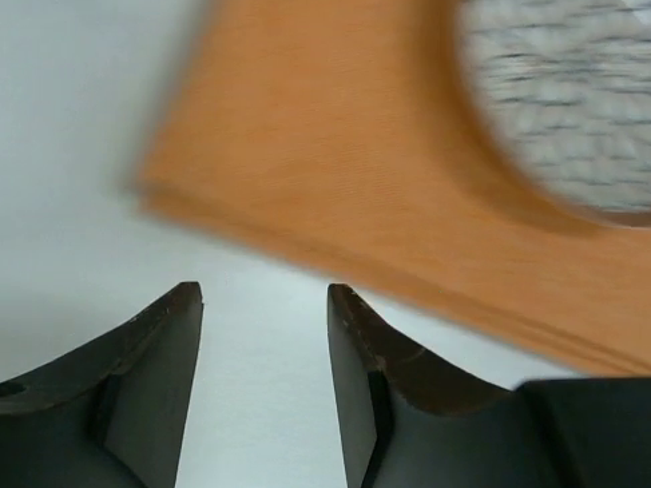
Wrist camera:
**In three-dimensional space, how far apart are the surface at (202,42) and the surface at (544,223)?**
205 mm

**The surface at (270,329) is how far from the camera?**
257 mm

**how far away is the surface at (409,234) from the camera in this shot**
261 mm

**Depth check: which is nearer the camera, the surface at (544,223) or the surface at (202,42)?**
the surface at (202,42)

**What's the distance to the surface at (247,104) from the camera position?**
245 mm

